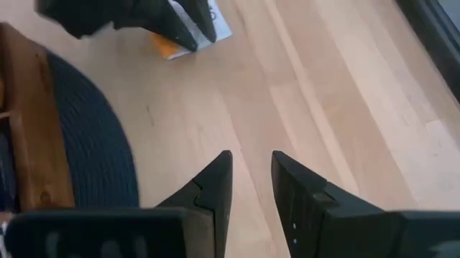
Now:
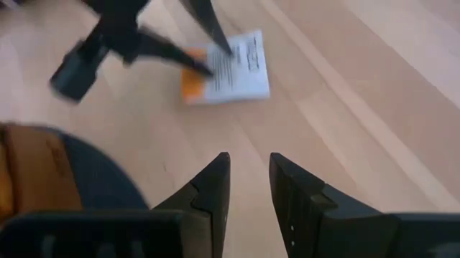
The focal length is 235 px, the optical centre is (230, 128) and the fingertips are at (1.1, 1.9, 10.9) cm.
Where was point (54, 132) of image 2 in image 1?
[42, 48]
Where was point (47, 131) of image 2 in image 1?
[36, 44]
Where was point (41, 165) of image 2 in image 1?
[30, 79]
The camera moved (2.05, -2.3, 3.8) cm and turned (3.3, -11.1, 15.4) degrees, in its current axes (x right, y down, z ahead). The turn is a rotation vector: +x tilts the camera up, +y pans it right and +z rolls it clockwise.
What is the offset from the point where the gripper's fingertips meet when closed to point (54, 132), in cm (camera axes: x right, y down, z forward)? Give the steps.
Same point in image 1: (42, 48)
Lens distortion: small
With the camera's turn undone = (42, 48) rotated by (-3.3, 11.1, -15.4) degrees = (98, 111)
Shift in x = 98 - 54 = 44 px
Pixels from centre = 98 - 230 = -132 px
Depth = (focal length * move right - pixels from centre * move ahead) / shift = (235 * 2.05 - (-132) * 3.8) / 44 = (481.75 - (-501.6)) / 44 = 983.35 / 44 = 22.3 cm
Right of the camera ≈ -16.9 cm
Down from the camera ≈ 0.4 cm
Offset = (right, down, depth) - fingertips = (-16.9, 0.4, 22.3) - (1.1, 1.9, 10.9) = (-18.0, -1.5, 11.4) cm
If I closed now, would that point be between the fingertips? no
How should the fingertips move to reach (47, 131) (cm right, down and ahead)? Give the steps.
Same point in image 1: (36, 44)
Lens distortion: small
With the camera's turn undone = (36, 44) rotated by (-3.3, 11.1, -15.4) degrees = (93, 110)
Shift in x = 93 - 47 = 46 px
Pixels from centre = 93 - 230 = -137 px
Depth = (focal length * move right - pixels from centre * move ahead) / shift = (235 * 2.05 - (-137) * 3.8) / 46 = (481.75 - (-520.6)) / 46 = 1002.35 / 46 = 21.8 cm
Right of the camera ≈ -17.3 cm
Down from the camera ≈ 0.3 cm
Offset = (right, down, depth) - fingertips = (-17.3, 0.3, 21.8) - (1.1, 1.9, 10.9) = (-18.4, -1.6, 10.9) cm
If I closed now, would that point be between the fingertips? no
